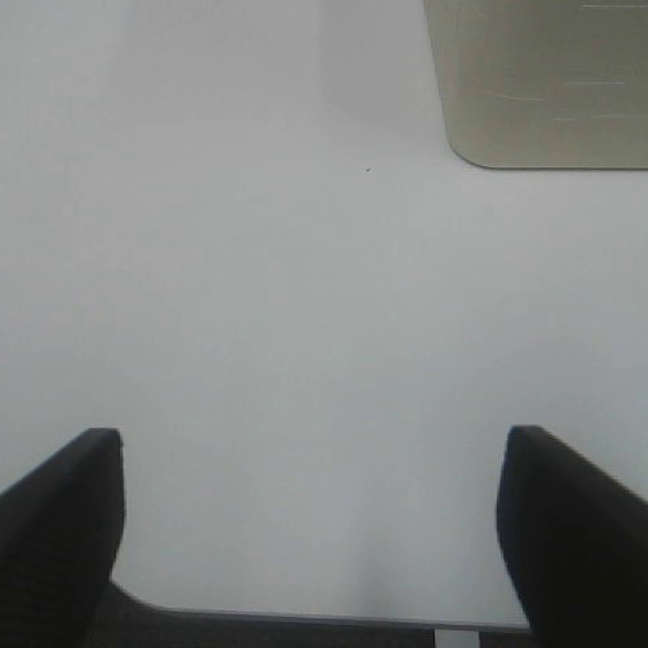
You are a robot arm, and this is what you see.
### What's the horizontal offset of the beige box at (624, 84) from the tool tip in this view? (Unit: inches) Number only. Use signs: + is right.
7.2

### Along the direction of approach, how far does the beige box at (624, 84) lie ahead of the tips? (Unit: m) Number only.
0.299

